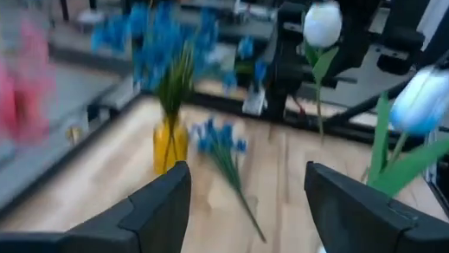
With respect to the fingers, the pale blue tulip seen at column 423, row 101 is located on the right.
In the photo, the broad leaf seen at column 404, row 170 is found to the right of the gripper.
With respect to the fingers, the yellow vase seen at column 169, row 145 is located on the left.
